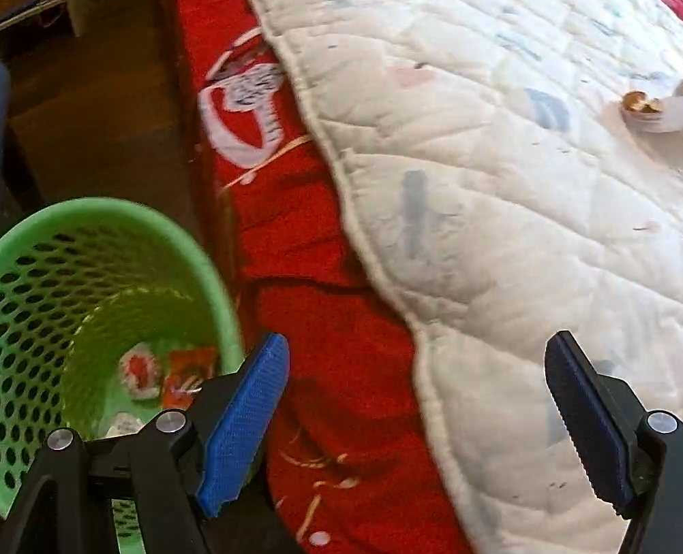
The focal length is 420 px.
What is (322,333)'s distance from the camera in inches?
10.19

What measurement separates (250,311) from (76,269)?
0.18 meters

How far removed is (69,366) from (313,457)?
1.120ft

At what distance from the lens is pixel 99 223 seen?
0.29 metres

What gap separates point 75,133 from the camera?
89.9 cm

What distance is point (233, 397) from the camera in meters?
0.09

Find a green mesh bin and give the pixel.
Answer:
[74, 305]

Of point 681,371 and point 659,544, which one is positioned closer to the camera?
point 659,544

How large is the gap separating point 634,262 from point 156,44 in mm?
1325

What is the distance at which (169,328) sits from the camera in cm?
46.9

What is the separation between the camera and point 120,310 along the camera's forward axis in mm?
430

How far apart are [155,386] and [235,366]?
25.6 centimetres

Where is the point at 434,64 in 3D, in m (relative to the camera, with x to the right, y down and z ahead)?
(0.060, -0.145, 0.256)

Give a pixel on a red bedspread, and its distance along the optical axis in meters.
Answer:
(306,210), 0.290 meters

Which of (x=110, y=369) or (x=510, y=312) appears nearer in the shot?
(x=510, y=312)

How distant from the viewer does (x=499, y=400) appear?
18.1 cm

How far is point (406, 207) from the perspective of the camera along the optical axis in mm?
220

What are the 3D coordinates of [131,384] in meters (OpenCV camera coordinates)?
(-0.241, 0.126, 0.426)

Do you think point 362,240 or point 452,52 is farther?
point 452,52
